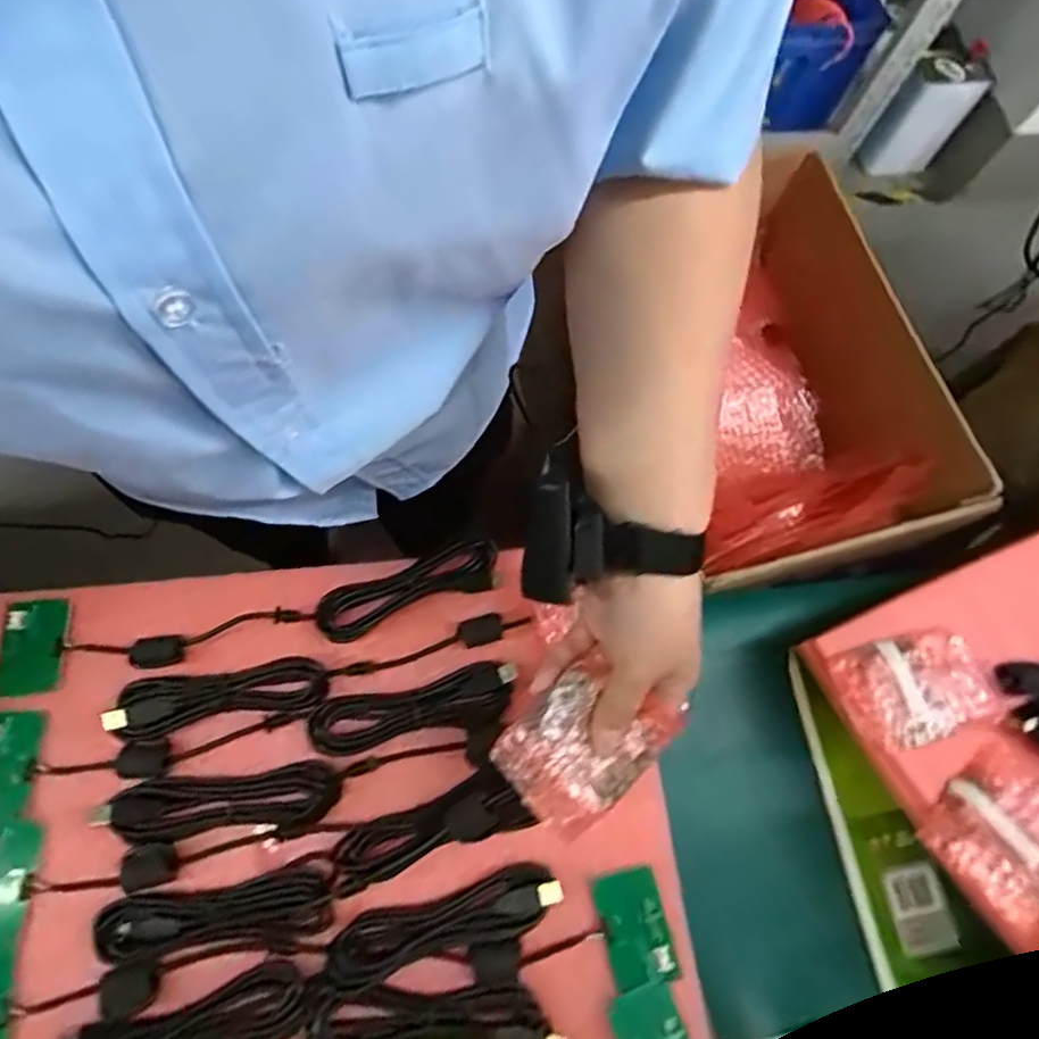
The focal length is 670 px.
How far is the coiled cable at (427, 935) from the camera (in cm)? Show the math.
Edges: (323, 964), (560, 887)
Physical size ≈ 16.3 cm
Apparent size = √((560 - 323)² + (964 - 887)²) = 249 px
Depth = focal length × physical size / apparent size = 670 × 16.3 / 249 = 43.9 cm
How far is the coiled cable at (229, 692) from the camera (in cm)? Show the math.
Edges: (101, 717), (330, 685)
Physical size ≈ 16.2 cm
Apparent size = √((330 - 101)² + (717 - 685)²) = 231 px
Depth = focal length × physical size / apparent size = 670 × 16.2 / 231 = 47.0 cm
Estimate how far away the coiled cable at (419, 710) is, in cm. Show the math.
Edges: (308, 736), (514, 686)
Physical size ≈ 15.2 cm
Apparent size = √((514 - 308)² + (736 - 686)²) = 212 px
Depth = focal length × physical size / apparent size = 670 × 15.2 / 212 = 48.0 cm
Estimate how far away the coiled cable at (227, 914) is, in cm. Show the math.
Edges: (94, 939), (333, 896)
Physical size ≈ 15.7 cm
Apparent size = √((333 - 94)² + (939 - 896)²) = 243 px
Depth = focal length × physical size / apparent size = 670 × 15.7 / 243 = 43.3 cm
